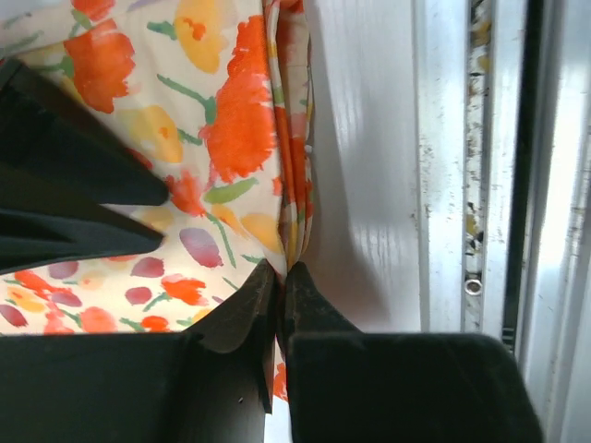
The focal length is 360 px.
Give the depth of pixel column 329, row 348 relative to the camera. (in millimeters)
34 millimeters
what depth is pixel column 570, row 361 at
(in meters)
0.156 meters
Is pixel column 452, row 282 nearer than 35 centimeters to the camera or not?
yes
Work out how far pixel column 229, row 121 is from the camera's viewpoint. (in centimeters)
14.7 centimeters
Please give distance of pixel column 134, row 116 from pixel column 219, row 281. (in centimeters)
9.1 centimeters
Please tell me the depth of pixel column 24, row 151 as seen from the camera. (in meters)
0.164 meters
